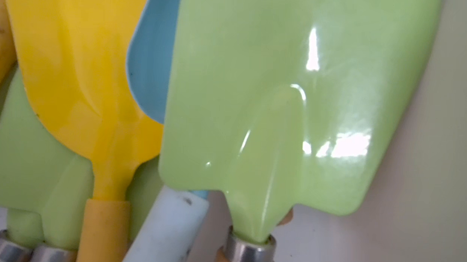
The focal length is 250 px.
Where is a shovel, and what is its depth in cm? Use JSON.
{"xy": [308, 20], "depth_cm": 6.4}
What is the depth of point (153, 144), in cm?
10.5
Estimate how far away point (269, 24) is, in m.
0.065
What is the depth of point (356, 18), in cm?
6.3
